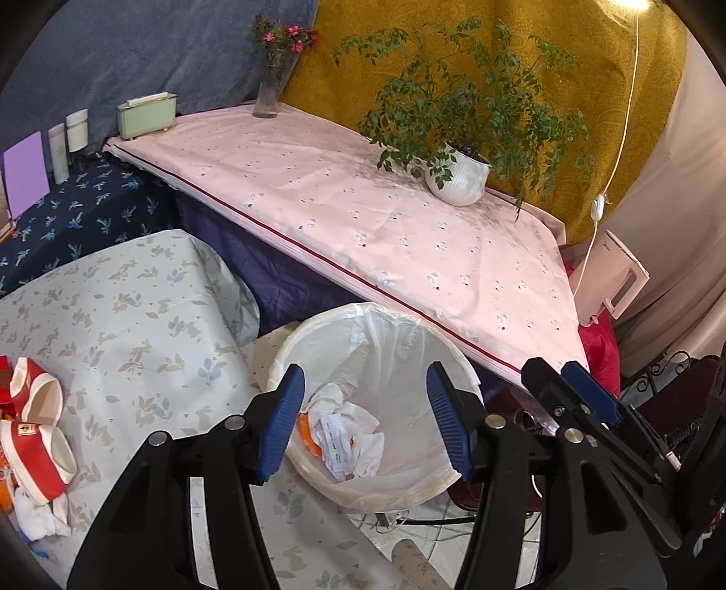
### Would you say the point at column 364, row 146 or the point at column 541, row 364 is farther from the camera?
The point at column 364, row 146.

### Tell me the distance between the camera and the point at column 387, row 156. Use metres.
0.570 metres.

### Depth to the point at column 270, row 97, please. Use metres.
0.802 metres.

### Which one's further back, the point at column 361, row 65 or the point at column 392, row 479?
The point at column 361, row 65.

### Please report the distance between the lens and the point at column 145, row 390. Use metres.
0.208 metres.

